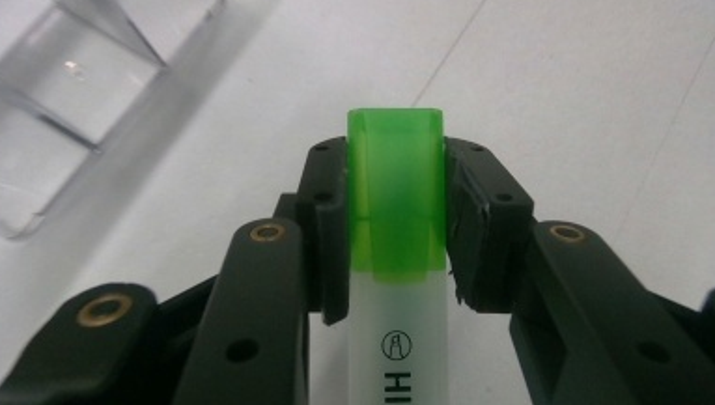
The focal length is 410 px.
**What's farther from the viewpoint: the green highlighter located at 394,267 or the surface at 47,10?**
the surface at 47,10

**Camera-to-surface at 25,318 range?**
about 5.6 inches

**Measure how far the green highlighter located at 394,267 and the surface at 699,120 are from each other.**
about 6.1 inches

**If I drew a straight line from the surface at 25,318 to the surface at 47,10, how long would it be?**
about 4.9 inches

